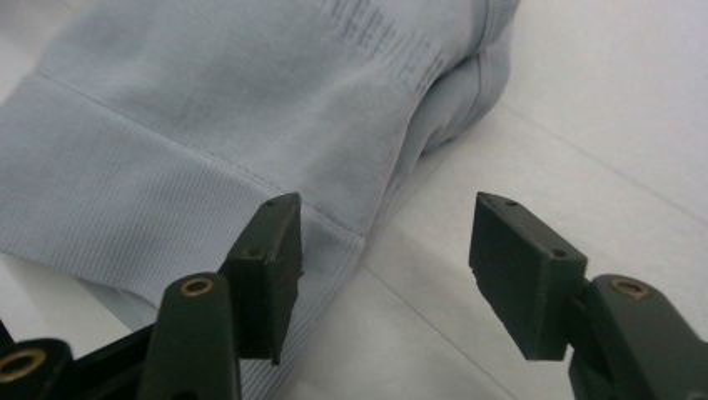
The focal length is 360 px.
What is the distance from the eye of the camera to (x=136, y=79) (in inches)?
5.44

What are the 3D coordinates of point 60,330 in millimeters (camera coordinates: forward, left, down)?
(138, 112, 51)

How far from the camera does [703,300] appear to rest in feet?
0.40

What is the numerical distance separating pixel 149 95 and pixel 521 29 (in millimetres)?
170

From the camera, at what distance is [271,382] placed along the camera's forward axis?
10.1cm

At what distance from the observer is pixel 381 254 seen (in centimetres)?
13.9

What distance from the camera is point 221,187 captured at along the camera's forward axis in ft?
0.39

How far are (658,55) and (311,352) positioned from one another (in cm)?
19.6

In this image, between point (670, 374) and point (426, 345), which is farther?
point (426, 345)

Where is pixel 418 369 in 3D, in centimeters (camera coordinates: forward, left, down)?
(12.2, -2.2, 5.8)

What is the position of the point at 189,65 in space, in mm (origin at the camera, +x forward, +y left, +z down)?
(138, 62, -51)

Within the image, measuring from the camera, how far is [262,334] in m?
0.07

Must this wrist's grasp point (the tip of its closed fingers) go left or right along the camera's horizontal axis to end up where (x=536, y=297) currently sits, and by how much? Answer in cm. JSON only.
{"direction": "right", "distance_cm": 2.6}

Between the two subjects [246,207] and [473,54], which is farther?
[473,54]

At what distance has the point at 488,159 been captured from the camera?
0.494 feet

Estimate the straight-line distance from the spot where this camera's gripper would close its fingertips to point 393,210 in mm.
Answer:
34

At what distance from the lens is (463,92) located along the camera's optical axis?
0.14 metres

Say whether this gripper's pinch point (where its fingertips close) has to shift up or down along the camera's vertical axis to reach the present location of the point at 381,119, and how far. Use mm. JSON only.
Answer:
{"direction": "up", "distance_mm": 35}

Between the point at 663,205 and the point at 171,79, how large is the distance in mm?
193

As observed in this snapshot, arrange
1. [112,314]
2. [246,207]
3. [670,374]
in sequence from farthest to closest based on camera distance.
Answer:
[112,314] > [246,207] > [670,374]

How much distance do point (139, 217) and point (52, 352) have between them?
3.47 inches

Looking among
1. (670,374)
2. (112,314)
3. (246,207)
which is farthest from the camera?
(112,314)

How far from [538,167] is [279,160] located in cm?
10.3

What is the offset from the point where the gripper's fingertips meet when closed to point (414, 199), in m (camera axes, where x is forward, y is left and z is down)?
(0.035, -0.016, -0.007)

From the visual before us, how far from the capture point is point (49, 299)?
14.4 centimetres

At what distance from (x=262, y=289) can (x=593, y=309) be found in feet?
0.19

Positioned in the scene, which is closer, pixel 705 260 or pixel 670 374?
pixel 670 374
